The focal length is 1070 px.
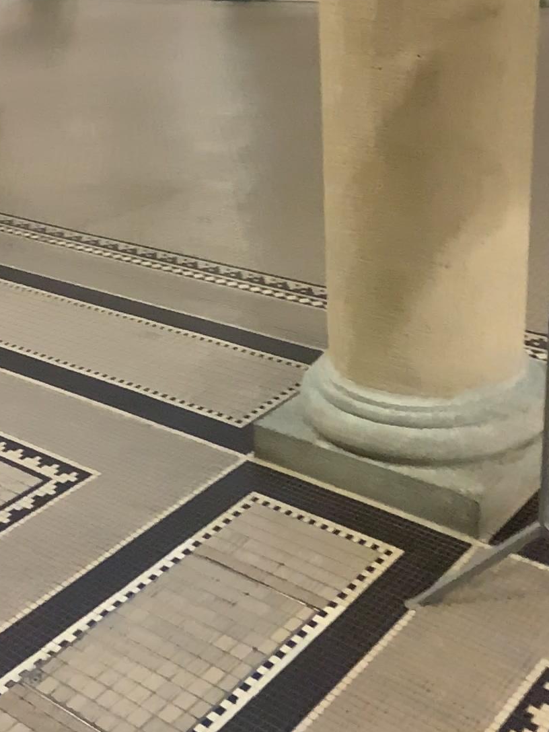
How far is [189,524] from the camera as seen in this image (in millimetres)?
2811

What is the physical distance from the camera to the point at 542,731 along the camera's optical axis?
211cm

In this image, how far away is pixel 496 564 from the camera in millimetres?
2572

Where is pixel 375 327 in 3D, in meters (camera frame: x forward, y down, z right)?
(2.80, -0.10, 0.27)

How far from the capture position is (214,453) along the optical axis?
314 centimetres

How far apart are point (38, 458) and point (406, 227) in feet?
4.30

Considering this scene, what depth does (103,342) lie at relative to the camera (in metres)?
3.89

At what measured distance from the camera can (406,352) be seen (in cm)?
278

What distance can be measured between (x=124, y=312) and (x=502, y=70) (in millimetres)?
2032

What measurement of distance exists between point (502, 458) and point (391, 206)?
0.73m

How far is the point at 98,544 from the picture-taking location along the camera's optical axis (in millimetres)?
2755

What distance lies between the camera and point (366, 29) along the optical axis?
2.46 metres

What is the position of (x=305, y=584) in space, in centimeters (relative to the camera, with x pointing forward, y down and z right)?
(256, 51, 7)

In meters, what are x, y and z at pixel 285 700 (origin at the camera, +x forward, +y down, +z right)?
(2.22, 0.67, 0.02)

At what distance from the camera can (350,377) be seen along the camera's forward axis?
2.89m
